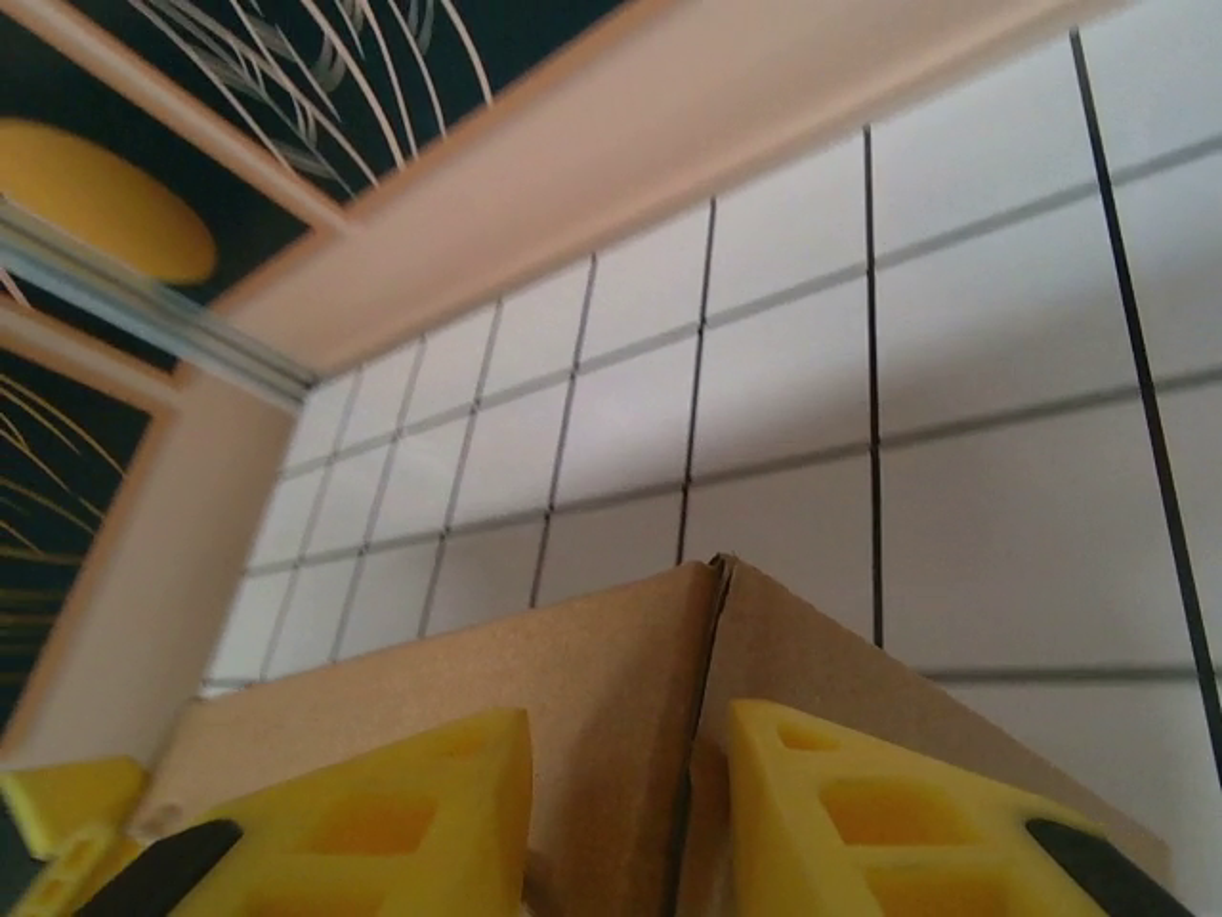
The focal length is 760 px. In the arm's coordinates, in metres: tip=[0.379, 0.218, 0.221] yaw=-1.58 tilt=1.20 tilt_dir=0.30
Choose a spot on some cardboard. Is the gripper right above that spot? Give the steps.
Cardboard: at (625, 677)
Going straight down, the gripper lands at: (654, 754)
Offset right in the image ≈ -0.008 m
Offset up in the image ≈ 0.014 m
Image right, in the arm's axes = (cos(yaw), sin(yaw)) = (cos(-1.58), sin(-1.58)) = (-0.009, -1.000)
Image up, in the arm's axes = (-sin(yaw), cos(yaw)) = (1.000, -0.009)
Move = offset right × image right + offset up × image up = -0.008 × (-0.009, -1.000) + 0.014 × (1.000, -0.009) = (0.014, 0.008) m
New position = tip + move = (0.379, 0.218) + (0.014, 0.008) = (0.393, 0.226) m
Distance to move = √(0.014² + 0.008²) = 0.016 m
Lined up (within 0.02 m)? 0.016 < 0.02, so yes
